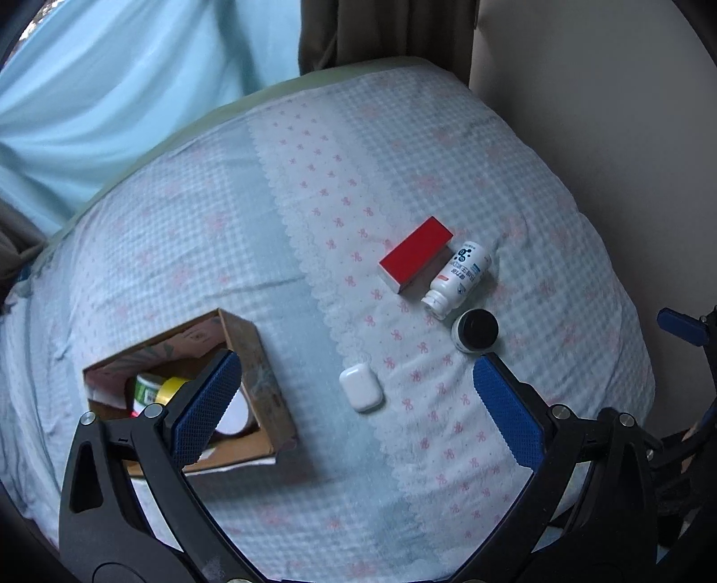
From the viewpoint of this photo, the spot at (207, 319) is 27.2 cm away.
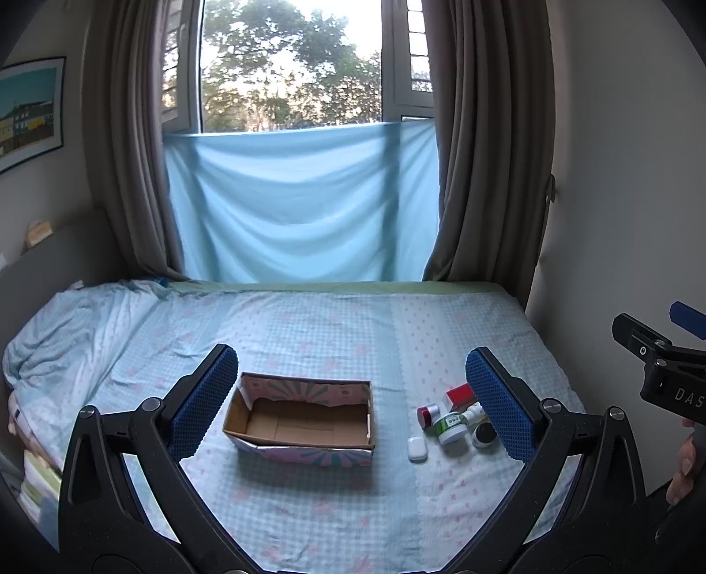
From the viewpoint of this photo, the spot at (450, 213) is 93.1 cm away.
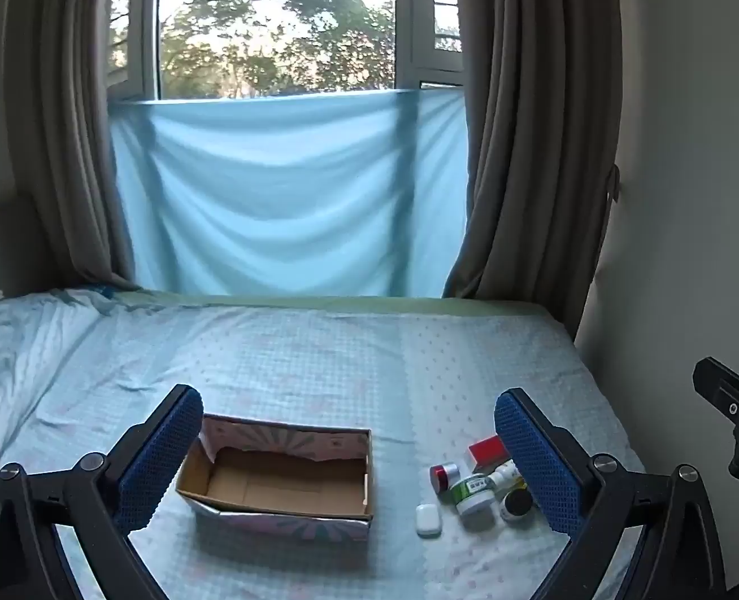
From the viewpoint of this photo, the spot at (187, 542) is 43.2 cm away.
